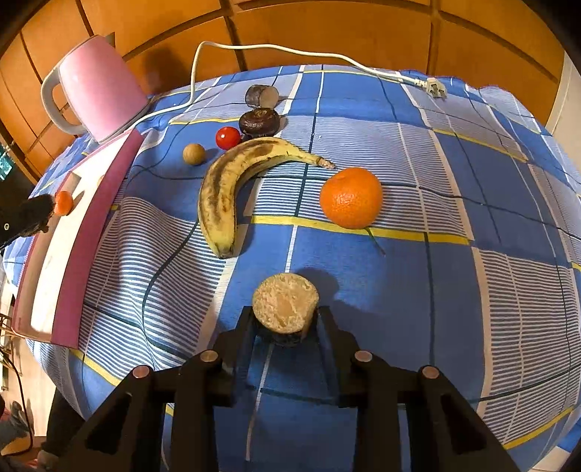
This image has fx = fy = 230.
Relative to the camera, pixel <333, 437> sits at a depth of 3.2 in.
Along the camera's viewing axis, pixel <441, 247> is 5.3 in out.
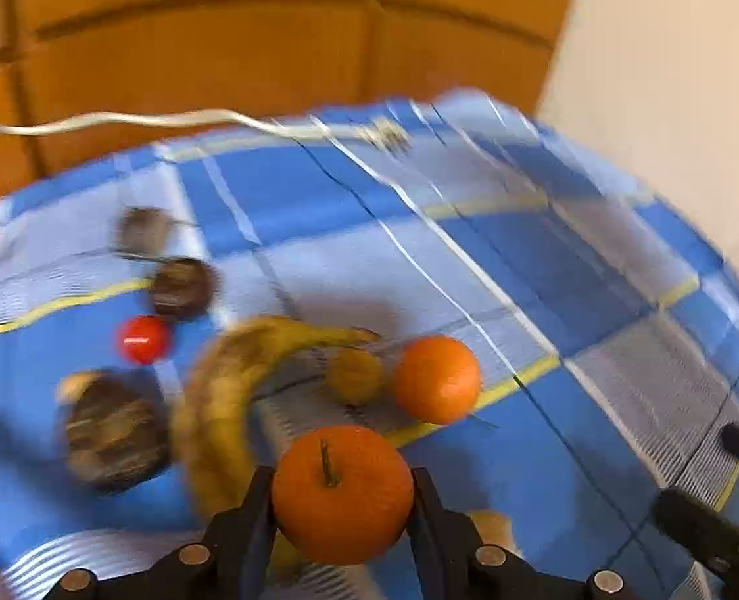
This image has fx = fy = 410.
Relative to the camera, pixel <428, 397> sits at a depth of 6.7 in.
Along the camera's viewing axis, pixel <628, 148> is 22.0 in out.
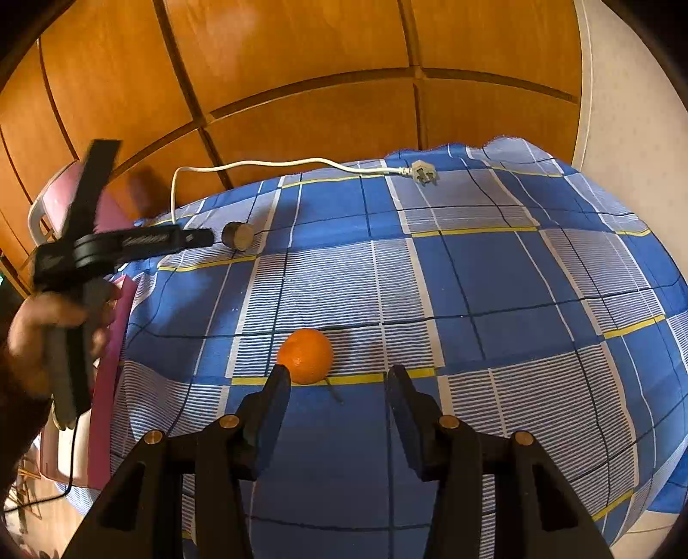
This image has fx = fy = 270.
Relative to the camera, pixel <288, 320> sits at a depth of 9.3 in.
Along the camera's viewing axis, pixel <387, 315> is 8.7 in out.
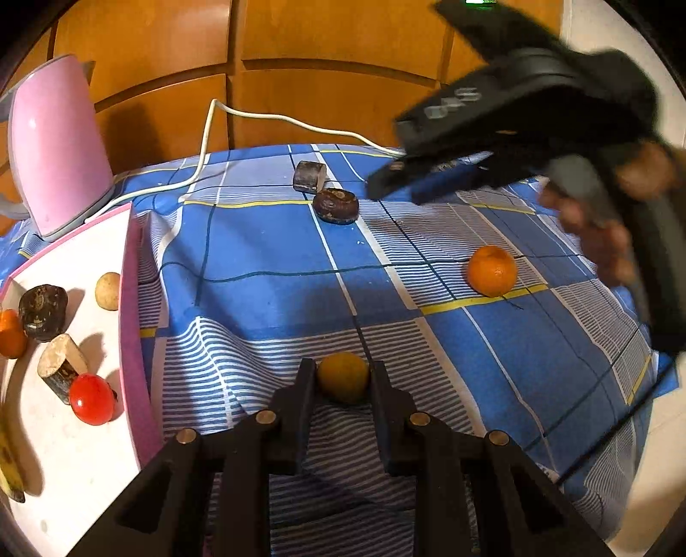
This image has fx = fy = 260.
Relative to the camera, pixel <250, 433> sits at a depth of 2.6 in.
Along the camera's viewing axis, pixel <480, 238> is 9.9 in out.
